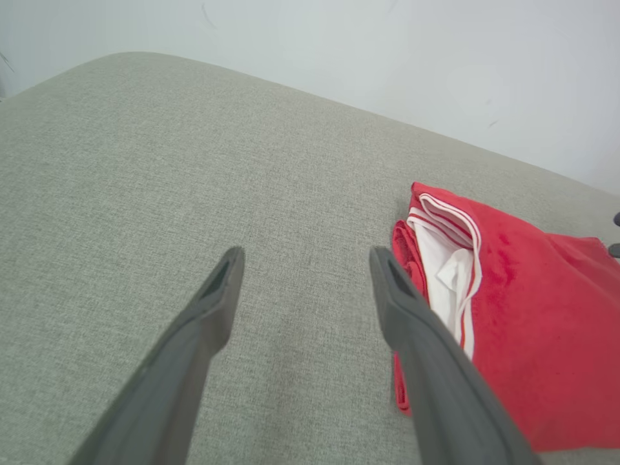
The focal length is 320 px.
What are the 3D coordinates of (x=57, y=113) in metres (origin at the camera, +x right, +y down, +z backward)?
(-0.223, -0.105, -0.262)

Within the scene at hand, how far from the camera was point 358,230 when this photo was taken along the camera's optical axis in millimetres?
237

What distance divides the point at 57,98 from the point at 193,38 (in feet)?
1.139

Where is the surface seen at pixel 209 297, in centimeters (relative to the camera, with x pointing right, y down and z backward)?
(-2.6, 1.7, -8.2)

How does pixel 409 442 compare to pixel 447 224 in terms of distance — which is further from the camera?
pixel 447 224

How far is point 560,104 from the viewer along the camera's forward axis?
559 millimetres

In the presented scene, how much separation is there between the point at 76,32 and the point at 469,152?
0.719 metres

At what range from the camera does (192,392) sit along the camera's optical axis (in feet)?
0.222

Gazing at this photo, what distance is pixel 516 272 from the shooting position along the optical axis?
0.209 meters

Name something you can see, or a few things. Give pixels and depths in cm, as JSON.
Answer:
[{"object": "garment", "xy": [562, 336], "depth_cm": 19.2}]

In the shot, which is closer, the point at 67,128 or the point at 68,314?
the point at 68,314

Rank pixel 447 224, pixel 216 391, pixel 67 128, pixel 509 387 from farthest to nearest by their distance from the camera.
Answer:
pixel 67 128 → pixel 447 224 → pixel 509 387 → pixel 216 391

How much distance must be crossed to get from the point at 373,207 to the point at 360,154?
0.080 meters

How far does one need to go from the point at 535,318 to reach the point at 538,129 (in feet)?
1.826

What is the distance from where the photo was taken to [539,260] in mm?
219

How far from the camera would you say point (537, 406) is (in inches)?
6.73

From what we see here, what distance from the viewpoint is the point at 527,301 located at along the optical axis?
20.0 centimetres

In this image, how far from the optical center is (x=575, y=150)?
2.007ft
